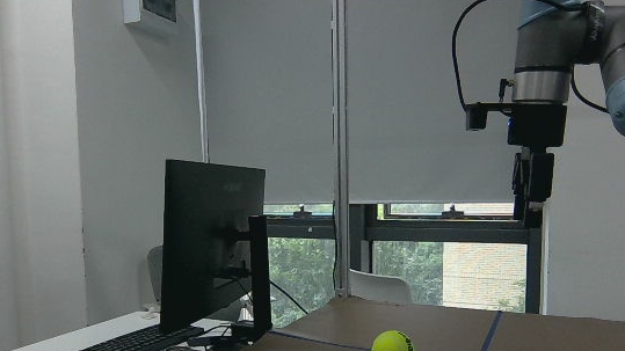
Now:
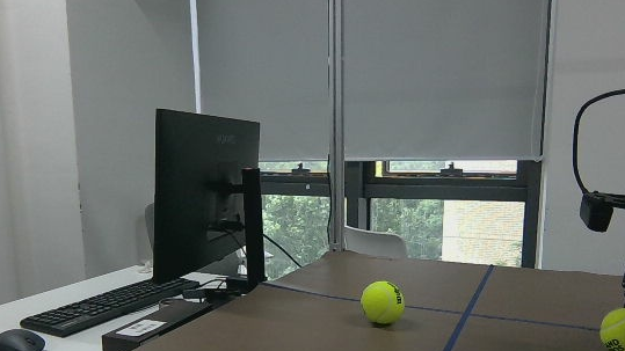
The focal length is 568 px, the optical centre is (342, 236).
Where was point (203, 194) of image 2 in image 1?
[210, 241]
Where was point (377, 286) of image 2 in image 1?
[387, 336]
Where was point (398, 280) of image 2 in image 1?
[407, 329]
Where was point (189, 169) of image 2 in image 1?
[197, 217]
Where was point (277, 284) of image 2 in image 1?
[285, 332]
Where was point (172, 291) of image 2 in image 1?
[176, 338]
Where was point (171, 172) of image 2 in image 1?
[179, 220]
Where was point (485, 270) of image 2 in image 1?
[493, 316]
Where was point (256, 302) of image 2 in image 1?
out of view
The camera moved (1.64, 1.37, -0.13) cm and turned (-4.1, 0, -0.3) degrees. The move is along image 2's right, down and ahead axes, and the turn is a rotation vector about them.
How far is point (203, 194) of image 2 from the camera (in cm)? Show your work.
Match in image 1: (210, 241)
Lens distortion: small
Corrected for the turn = (210, 241) rotated by (4.1, 0, 0.3) degrees = (210, 200)
Parallax in x = 210 − 203 = 7 px, too small to triangulate
Estimated depth ≈ 133.6 cm
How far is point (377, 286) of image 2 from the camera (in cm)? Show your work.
Match in image 1: (387, 336)
Lens distortion: small
Corrected for the turn = (387, 336) rotated by (4.1, 0, 0.3) degrees = (386, 295)
Parallax in x = 386 − 377 = 9 px, too small to triangulate
Estimated depth ≈ 95.5 cm
